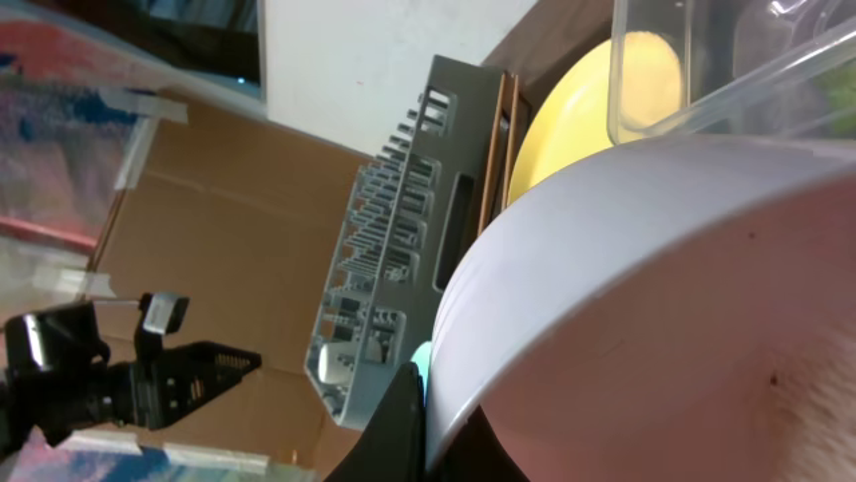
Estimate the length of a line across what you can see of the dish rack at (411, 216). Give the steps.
True size ≈ 45.7 cm
Edge pixels: (352, 427), (456, 61)
Size in pixels = sqrt((456 - 352)^2 + (427 - 61)^2) = 380 px
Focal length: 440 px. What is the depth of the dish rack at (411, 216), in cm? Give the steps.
Depth = focal length * true size / size in pixels = 440 * 45.7 / 380 = 52.9 cm
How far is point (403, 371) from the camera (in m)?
0.090
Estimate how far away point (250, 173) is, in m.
1.100
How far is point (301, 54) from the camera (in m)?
0.811
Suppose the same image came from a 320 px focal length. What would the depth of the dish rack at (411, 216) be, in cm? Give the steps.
Depth = focal length * true size / size in pixels = 320 * 45.7 / 380 = 38.5 cm
